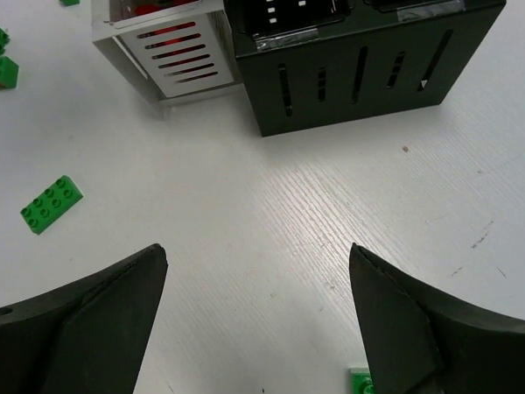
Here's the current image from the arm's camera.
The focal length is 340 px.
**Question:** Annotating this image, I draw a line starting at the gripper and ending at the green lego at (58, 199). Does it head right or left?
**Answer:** left

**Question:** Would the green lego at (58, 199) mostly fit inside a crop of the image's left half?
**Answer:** yes

